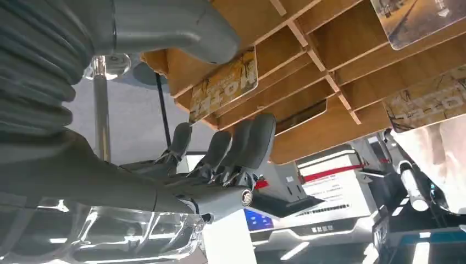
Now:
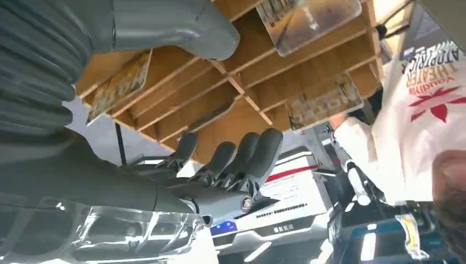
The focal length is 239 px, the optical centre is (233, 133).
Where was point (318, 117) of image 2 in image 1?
[431, 118]
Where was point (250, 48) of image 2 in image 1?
[355, 42]
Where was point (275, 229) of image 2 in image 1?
[313, 229]
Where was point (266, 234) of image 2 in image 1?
[304, 233]
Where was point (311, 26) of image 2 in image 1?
[440, 13]
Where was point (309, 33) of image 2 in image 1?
[436, 22]
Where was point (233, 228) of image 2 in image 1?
[270, 225]
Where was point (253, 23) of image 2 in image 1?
[360, 15]
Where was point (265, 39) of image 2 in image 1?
[373, 32]
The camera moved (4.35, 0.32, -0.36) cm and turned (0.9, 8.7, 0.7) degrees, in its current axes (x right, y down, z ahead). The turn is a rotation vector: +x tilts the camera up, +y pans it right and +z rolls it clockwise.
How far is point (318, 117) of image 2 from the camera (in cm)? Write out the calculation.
Match in image 1: (431, 118)
Lens distortion: small
Without the rotation = (431, 118) rotated by (-0.9, -8.7, -0.7) degrees = (376, 121)
Parallax in x = 376 - 318 = 58 px
Pixels from centre = 376 - 233 = 143 px
Depth = (focal length * move right - pixels from centre * move ahead) / parallax = (239 * 4.35 - 143 * (-0.36)) / 58 = (1039.65 - (-51.48)) / 58 = 1091.13 / 58 = 18.8 cm
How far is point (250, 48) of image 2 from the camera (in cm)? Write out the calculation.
Match in image 1: (355, 42)
Lens distortion: small
Without the rotation = (355, 42) rotated by (-0.9, -8.7, -0.7) degrees = (311, 51)
Parallax in x = 311 - 250 = 61 px
Pixels from centre = 311 - 233 = 78 px
Depth = (focal length * move right - pixels from centre * move ahead) / parallax = (239 * 4.35 - 78 * (-0.36)) / 61 = (1039.65 - (-28.08)) / 61 = 1067.73 / 61 = 17.5 cm
